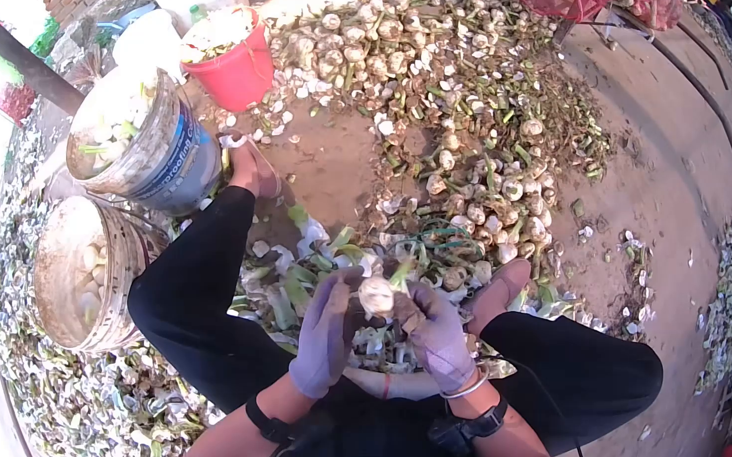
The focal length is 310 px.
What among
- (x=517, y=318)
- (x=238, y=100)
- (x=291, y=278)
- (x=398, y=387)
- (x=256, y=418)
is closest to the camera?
(x=256, y=418)

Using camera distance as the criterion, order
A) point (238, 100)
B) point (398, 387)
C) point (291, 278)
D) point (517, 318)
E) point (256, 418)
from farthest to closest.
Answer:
point (238, 100)
point (291, 278)
point (517, 318)
point (398, 387)
point (256, 418)

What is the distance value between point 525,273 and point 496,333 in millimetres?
210

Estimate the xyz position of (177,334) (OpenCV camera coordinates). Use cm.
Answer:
(-29.7, 17.2, 40.2)

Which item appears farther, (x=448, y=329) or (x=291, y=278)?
(x=291, y=278)

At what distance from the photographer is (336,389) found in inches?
18.50

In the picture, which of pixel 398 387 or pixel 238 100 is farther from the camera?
pixel 238 100

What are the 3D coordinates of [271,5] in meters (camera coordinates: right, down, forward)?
(-0.382, -0.941, 0.994)

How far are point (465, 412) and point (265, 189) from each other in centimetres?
64.8

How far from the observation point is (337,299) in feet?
1.08

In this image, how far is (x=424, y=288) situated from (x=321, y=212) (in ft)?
1.60

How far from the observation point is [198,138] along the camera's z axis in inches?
25.16

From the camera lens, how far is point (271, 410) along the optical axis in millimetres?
303

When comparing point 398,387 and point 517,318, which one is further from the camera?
point 517,318

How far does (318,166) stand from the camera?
2.646ft

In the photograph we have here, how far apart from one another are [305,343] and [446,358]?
15.6cm

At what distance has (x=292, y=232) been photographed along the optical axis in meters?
0.75

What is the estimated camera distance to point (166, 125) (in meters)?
0.48

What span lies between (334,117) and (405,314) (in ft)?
2.17

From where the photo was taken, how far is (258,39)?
2.172 ft

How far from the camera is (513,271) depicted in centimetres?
69.8

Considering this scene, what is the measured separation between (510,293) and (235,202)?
668 millimetres

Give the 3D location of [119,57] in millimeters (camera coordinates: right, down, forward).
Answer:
(-817, -574, 651)
